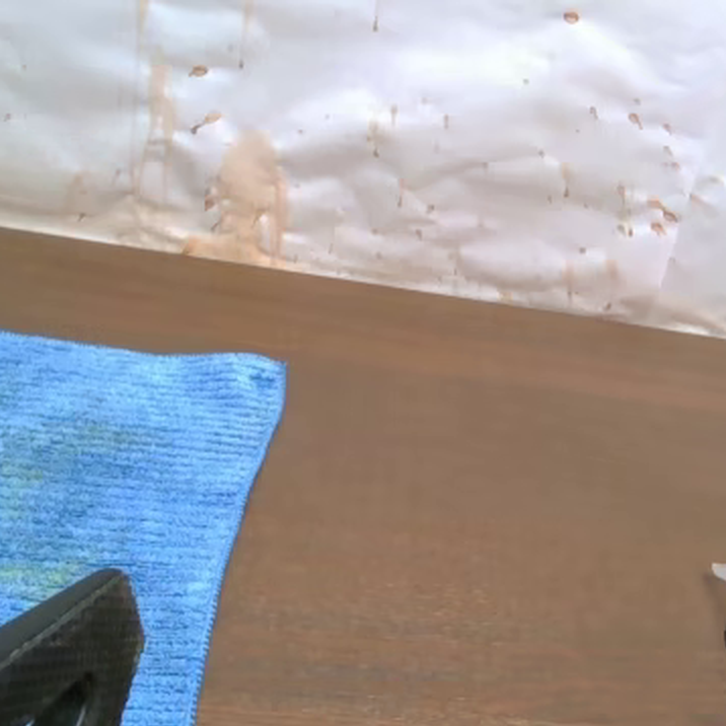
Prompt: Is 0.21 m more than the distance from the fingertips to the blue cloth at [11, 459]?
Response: No.

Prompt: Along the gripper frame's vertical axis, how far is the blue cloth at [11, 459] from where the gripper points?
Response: Down 0.120 m.

